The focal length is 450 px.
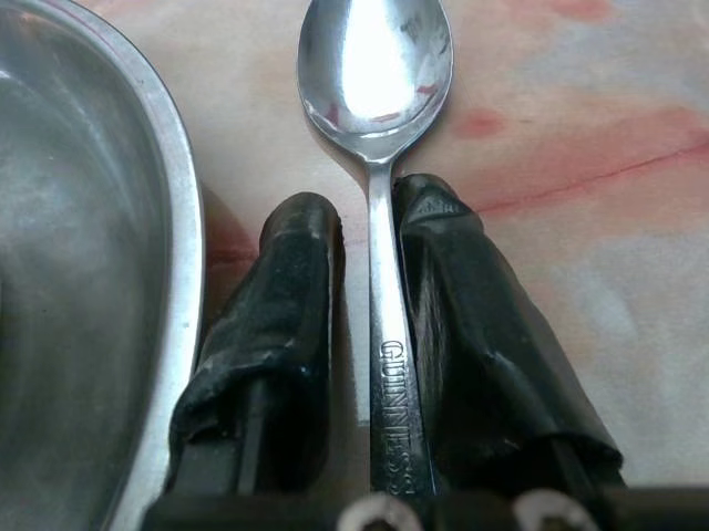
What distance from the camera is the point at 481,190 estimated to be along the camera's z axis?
10.5cm

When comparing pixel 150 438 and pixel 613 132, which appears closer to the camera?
pixel 150 438

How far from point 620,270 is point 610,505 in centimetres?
5.2

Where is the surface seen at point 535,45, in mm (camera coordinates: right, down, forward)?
(52, -61, 125)

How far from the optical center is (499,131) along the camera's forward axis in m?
0.113

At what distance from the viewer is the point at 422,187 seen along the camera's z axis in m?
0.098

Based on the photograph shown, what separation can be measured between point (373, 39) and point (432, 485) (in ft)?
0.355

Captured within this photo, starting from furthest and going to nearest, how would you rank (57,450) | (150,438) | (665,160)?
(665,160) > (57,450) > (150,438)

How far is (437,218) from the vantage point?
8.4 cm

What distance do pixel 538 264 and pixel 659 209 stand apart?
0.102ft

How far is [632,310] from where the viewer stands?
8.8 cm

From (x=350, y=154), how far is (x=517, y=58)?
0.055m

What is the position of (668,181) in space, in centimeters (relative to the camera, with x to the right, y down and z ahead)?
(7.3, -1.8, 10.2)

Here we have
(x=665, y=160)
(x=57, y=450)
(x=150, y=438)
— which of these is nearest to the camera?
(x=150, y=438)

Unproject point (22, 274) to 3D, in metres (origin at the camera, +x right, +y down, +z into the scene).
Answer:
(-0.074, 0.003, 0.099)

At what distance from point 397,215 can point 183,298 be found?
0.051 meters

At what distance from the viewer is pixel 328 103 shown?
0.401 ft

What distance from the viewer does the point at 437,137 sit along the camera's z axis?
117 mm

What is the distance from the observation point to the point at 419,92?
0.119 metres

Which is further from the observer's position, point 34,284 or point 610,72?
point 610,72

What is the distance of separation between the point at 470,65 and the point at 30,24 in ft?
0.341

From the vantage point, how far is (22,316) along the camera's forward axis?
95 millimetres

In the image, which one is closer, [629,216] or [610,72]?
[629,216]
